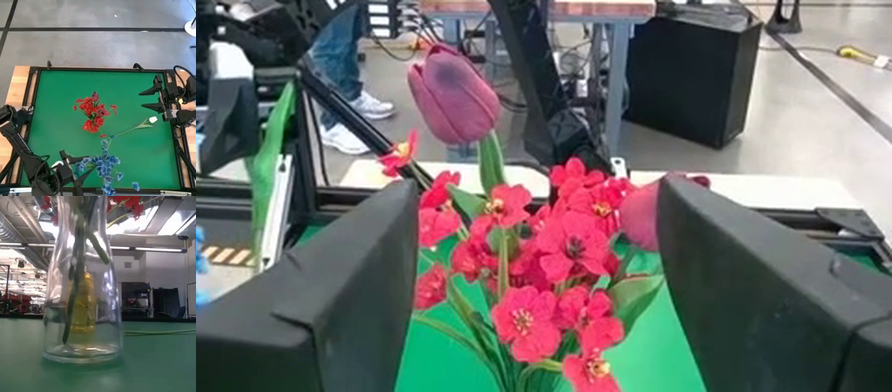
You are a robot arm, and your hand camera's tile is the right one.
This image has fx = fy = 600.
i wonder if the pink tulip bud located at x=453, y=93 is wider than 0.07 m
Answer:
Nope
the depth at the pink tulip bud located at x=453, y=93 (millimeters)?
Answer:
Maybe 256 mm.
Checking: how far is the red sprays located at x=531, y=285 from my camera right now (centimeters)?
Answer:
Roughly 28.8 cm from the viewpoint.
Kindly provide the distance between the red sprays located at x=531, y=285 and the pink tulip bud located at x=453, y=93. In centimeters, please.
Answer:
Around 10.3 cm, point to point.
